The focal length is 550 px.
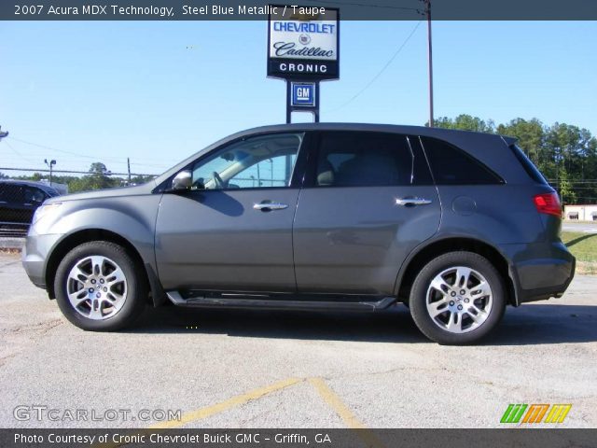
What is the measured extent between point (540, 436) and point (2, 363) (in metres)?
3.72

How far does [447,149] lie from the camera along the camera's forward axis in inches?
196

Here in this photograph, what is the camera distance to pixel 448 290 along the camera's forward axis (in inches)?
186

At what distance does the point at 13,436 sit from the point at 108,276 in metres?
2.11

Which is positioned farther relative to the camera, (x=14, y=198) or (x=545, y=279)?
(x=14, y=198)

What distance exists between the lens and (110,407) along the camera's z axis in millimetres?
3348

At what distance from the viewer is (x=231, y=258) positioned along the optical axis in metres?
4.86

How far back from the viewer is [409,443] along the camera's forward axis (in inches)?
117

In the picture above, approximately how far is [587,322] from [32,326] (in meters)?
5.70

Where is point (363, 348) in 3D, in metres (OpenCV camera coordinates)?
(0.56, 1.07, 4.74)

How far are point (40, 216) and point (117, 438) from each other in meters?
2.99

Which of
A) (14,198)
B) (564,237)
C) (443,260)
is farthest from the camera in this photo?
(564,237)

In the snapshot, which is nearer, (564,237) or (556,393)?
(556,393)

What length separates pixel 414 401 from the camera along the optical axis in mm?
3527

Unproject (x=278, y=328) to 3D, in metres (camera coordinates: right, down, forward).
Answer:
(-0.20, 1.02, 5.43)

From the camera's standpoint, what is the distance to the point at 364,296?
486 centimetres

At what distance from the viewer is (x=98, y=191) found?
204 inches

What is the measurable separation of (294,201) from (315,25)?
12.1m

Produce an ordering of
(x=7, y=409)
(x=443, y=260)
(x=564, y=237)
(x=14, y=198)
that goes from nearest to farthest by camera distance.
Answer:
(x=7, y=409)
(x=443, y=260)
(x=14, y=198)
(x=564, y=237)

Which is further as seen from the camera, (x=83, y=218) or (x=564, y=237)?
(x=564, y=237)

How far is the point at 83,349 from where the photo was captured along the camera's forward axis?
449cm

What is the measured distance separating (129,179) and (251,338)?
38.1 feet

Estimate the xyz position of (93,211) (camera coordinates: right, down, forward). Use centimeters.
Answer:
(-187, -12, 505)
